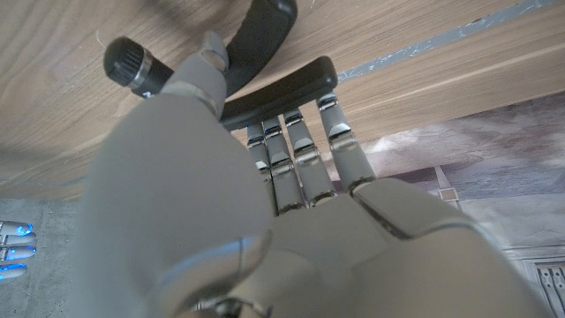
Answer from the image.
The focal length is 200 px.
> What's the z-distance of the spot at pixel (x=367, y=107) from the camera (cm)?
The spot at pixel (x=367, y=107) sits about 32.4 cm away.
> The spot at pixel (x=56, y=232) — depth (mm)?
About 630 mm.
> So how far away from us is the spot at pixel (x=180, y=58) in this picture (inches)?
Around 7.4 in.
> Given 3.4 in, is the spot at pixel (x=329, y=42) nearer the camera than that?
Nope.
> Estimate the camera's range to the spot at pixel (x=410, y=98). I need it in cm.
Roughly 31.4 cm.
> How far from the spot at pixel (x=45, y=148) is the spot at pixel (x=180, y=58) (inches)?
Roughly 12.8 in.
